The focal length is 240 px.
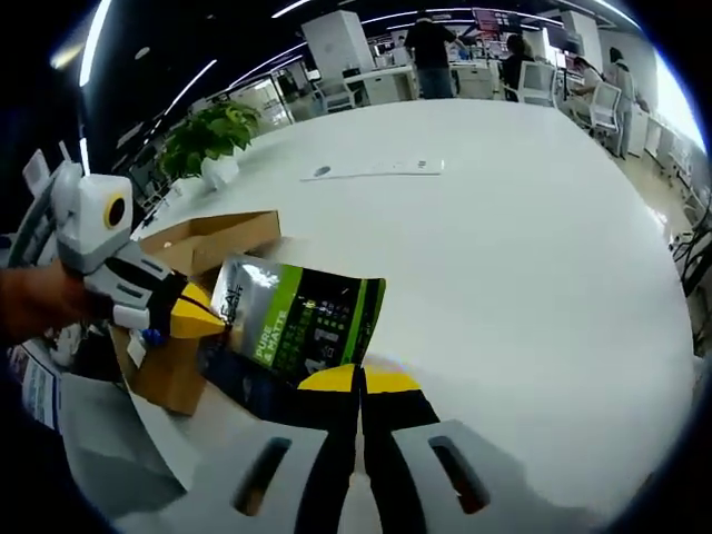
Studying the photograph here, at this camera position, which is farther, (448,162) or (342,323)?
(448,162)

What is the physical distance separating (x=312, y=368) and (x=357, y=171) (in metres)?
0.378

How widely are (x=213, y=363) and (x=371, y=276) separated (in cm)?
18.1

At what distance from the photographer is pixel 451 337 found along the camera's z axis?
183 mm

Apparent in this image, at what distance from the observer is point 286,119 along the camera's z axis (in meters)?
4.491

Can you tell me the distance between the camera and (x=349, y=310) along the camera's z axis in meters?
0.142

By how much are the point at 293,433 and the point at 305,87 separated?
6.349 m

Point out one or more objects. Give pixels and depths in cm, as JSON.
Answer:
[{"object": "potted green plant", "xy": [207, 136], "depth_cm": 52.6}, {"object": "white table", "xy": [501, 221], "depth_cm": 24.6}, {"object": "shoe box", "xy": [237, 235], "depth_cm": 25.9}, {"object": "white strip", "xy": [384, 168], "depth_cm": 40.4}, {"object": "soft pouch", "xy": [299, 323], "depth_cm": 15.0}]

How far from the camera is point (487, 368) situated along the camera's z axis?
0.154m

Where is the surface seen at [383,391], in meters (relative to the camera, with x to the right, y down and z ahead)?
(0.011, 0.052, 0.084)

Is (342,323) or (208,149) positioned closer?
(342,323)

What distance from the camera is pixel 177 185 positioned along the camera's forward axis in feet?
3.082

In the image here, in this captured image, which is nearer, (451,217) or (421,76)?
(451,217)

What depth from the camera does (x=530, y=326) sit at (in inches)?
6.33

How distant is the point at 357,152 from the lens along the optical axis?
1.613ft

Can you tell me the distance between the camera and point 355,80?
2.482 m

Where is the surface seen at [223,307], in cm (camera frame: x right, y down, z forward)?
(-11.5, 3.8, 17.6)

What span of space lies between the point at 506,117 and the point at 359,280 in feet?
2.213
